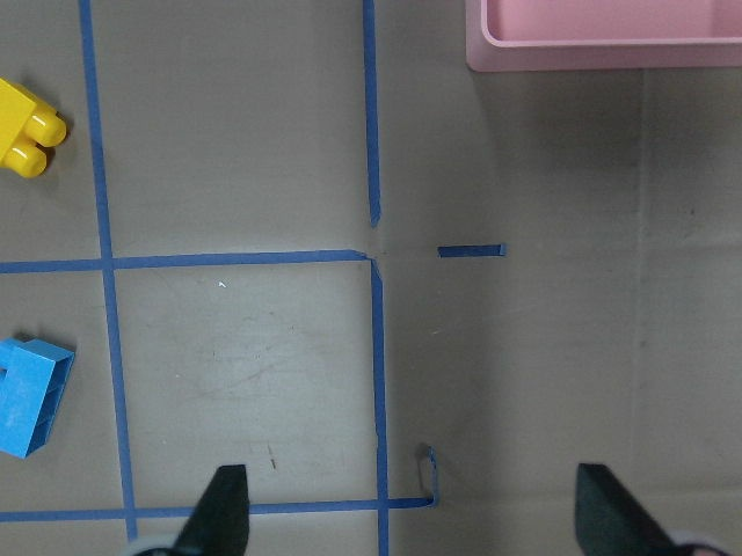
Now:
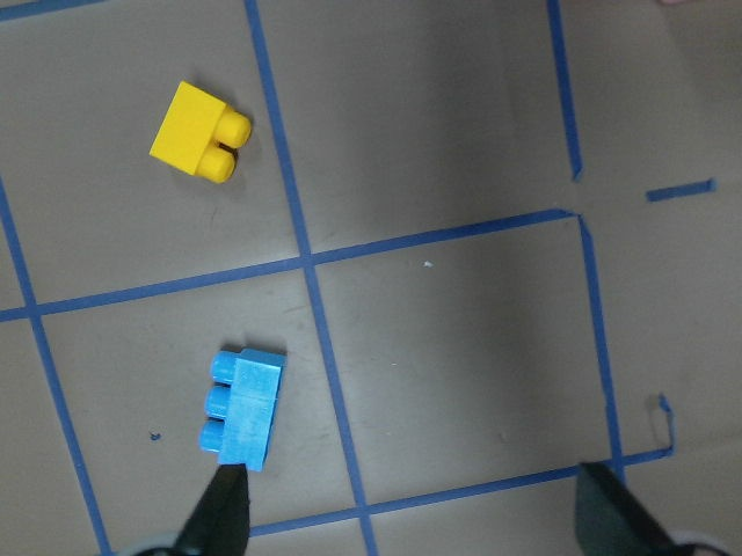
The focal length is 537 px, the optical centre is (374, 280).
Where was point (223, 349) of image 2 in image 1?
[14, 336]
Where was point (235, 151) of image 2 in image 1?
[49, 149]
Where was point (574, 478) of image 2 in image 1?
[339, 513]
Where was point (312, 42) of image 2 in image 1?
[137, 60]
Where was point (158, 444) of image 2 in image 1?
out of view
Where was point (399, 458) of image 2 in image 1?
[172, 467]
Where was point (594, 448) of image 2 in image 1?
[361, 487]
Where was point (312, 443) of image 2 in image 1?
[90, 439]
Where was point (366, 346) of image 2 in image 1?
[153, 354]
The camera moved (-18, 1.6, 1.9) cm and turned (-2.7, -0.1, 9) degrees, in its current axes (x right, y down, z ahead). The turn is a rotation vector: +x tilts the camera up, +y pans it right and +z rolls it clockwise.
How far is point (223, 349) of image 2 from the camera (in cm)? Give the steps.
In image 1: (14, 336)
Lens distortion: small
Corrected for the turn = (14, 336) rotated by (2.7, 0.1, -9) degrees = (29, 366)
Disparity in x = 29 − 223 = -194 px
Pixels from centre = 29 − 374 = -345 px
Depth = (focal length × move right − pixels from centre × move ahead) / disparity = (537 × (-18) − (-345) × 1.9) / (-194) = (-9666 − (-655.5)) / (-194) = -9010.5 / (-194) = 46.4 cm
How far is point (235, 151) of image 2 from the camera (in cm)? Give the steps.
In image 1: (49, 149)
Lens distortion: small
Corrected for the turn = (49, 149) rotated by (2.7, 0.1, -9) degrees = (28, 175)
Disparity in x = 28 − 235 = -207 px
Pixels from centre = 28 − 374 = -346 px
Depth = (focal length × move right − pixels from centre × move ahead) / disparity = (537 × (-18) − (-346) × 1.9) / (-207) = (-9666 − (-657.4)) / (-207) = -9008.6 / (-207) = 43.5 cm
